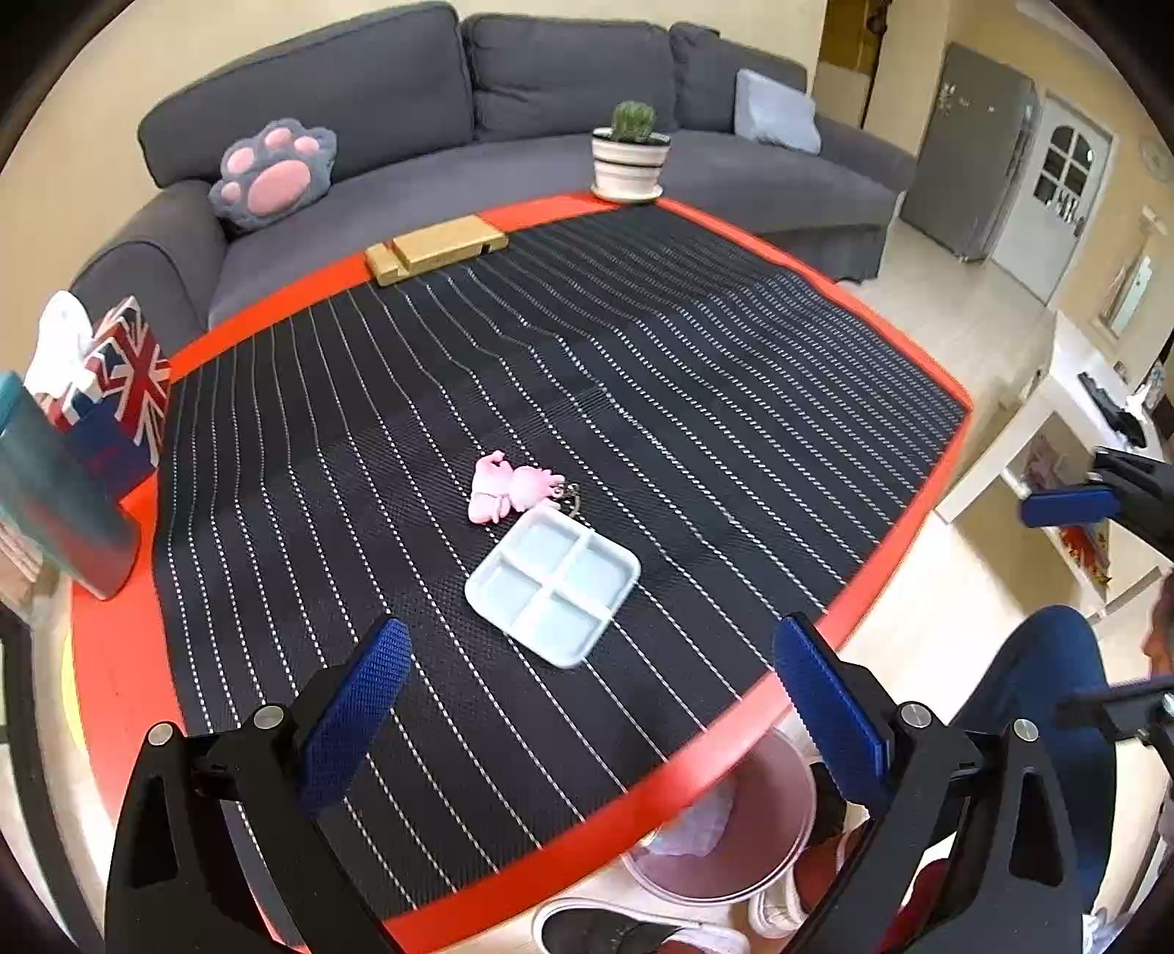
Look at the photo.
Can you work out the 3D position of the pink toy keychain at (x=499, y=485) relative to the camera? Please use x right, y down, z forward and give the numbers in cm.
-4.3, -0.5, 20.9
